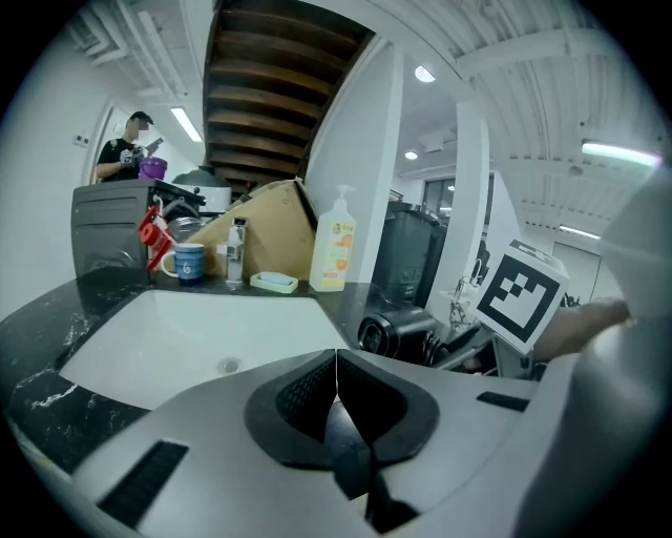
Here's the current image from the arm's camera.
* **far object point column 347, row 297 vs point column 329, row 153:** Point column 329, row 153
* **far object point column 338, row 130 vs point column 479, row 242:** Point column 338, row 130
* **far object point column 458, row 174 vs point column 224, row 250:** Point column 458, row 174
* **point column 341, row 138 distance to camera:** 122.3 cm
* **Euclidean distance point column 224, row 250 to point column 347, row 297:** 32.4 cm
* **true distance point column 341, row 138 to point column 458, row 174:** 110.6 cm
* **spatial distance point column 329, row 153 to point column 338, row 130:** 26.1 cm
